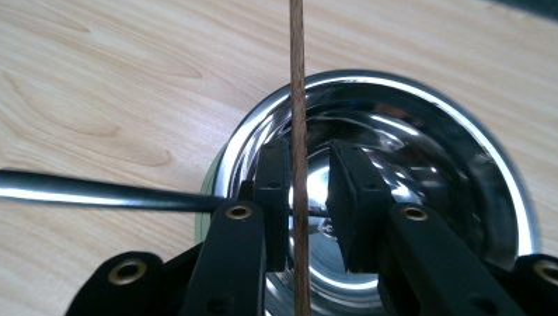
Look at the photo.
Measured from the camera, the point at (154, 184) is 7.3 in away.
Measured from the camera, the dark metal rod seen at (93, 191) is 4.0 in away.
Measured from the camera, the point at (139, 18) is 9.4 in away.
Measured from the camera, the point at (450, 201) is 6.1 in away.
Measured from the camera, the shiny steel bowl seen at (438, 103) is 5.9 in away.
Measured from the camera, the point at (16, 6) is 9.5 in away.
